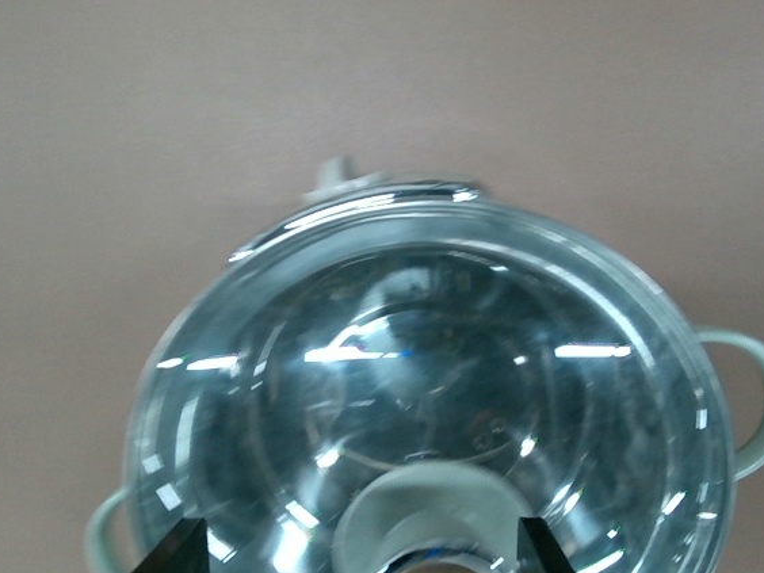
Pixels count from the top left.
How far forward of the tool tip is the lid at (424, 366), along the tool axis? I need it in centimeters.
9.4 centimeters
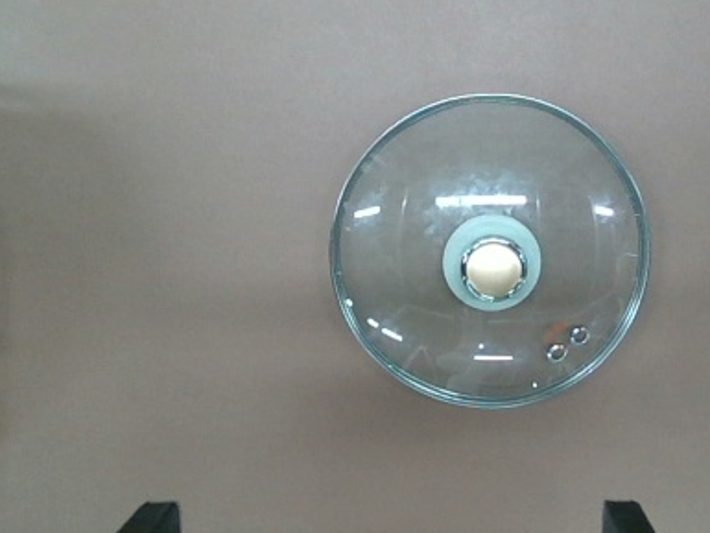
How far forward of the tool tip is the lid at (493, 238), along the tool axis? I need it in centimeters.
35.4 centimeters
